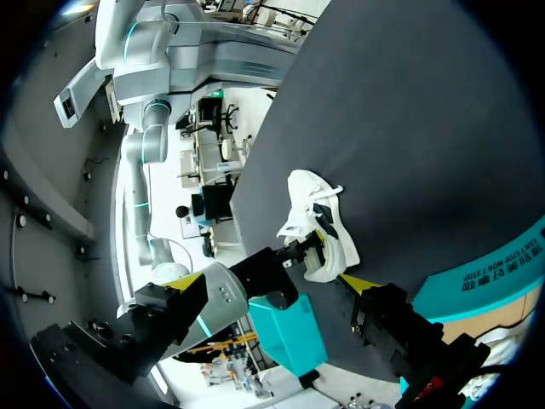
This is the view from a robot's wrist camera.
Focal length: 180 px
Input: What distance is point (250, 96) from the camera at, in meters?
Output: Looks like 2.539 m.
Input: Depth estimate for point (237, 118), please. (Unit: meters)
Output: That's 3.192 m.
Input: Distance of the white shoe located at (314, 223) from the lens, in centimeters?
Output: The depth is 37.6 cm.
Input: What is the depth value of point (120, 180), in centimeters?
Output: Point (120, 180) sits about 266.5 cm away.
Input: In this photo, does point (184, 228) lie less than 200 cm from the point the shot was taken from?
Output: No.
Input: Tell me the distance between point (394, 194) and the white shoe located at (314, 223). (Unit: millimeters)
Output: Roughly 178 mm in a straight line.
